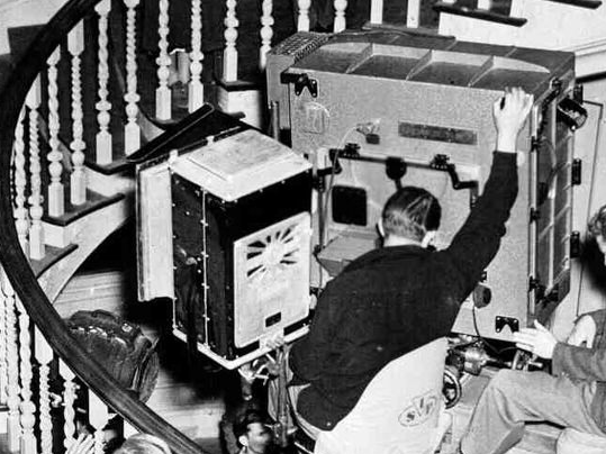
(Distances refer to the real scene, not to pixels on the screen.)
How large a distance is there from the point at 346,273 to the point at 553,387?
3.31ft

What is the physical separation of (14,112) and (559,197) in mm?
1914

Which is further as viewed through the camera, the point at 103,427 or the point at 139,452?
the point at 103,427

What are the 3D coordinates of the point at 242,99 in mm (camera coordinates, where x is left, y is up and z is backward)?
(245, 512, -6928)

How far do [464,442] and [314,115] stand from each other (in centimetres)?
124

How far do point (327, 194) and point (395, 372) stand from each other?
133 centimetres

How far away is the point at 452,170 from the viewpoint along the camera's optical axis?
573cm

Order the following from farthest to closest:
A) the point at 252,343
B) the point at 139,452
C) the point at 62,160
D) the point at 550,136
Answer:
the point at 62,160
the point at 550,136
the point at 252,343
the point at 139,452

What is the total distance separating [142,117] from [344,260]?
1.57 m

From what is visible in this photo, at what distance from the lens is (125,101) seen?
23.5 ft

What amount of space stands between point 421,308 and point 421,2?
8.81 feet

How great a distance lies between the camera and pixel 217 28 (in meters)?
7.06

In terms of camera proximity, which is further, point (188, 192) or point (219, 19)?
point (219, 19)

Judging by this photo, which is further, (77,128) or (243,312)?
(77,128)

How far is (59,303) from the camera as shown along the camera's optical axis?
815 cm

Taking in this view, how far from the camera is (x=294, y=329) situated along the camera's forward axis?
5.03 meters

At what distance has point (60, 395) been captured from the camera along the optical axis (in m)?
5.60

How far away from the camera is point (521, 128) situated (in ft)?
18.0

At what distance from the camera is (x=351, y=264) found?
471 cm

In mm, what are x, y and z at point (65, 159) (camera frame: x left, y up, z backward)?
(949, 272, -6857)

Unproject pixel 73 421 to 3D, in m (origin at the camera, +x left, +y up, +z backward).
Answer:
(0.72, -0.61, -5.34)

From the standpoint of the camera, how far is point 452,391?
560 cm

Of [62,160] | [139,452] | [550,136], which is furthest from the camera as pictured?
[62,160]
